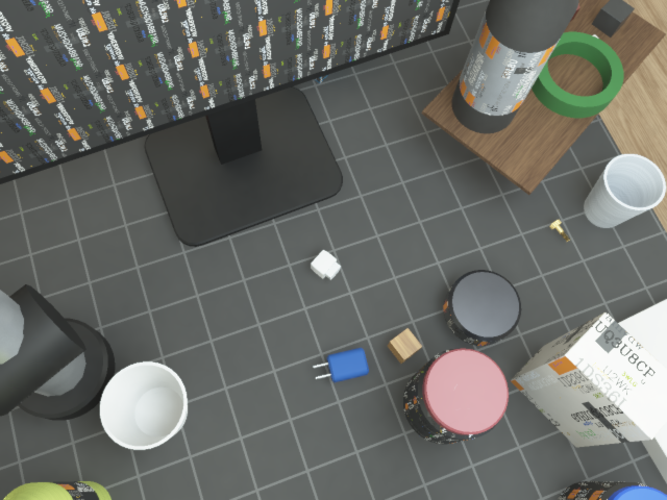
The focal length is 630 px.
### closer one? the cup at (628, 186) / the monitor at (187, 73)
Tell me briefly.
Should be the monitor.

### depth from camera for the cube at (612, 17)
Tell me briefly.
It's roughly 768 millimeters from the lens.

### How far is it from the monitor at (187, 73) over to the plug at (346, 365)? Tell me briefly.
I'd say 351 millimeters.

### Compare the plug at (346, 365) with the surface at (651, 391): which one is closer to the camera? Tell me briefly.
Going with the surface at (651, 391).

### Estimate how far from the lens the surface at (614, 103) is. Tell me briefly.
The depth is 1661 millimeters.

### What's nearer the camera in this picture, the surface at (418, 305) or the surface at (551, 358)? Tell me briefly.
The surface at (551, 358) is nearer.

